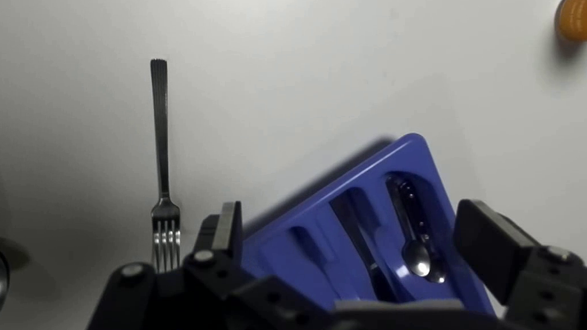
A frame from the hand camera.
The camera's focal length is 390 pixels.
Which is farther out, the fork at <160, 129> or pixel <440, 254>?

pixel <440, 254>

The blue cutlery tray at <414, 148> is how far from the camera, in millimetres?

389 millimetres

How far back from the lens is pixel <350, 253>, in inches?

17.9 inches

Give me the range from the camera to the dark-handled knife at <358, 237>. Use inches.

17.6 inches

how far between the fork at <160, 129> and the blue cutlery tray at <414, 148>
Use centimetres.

24.1 centimetres

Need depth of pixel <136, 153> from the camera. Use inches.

13.7 inches

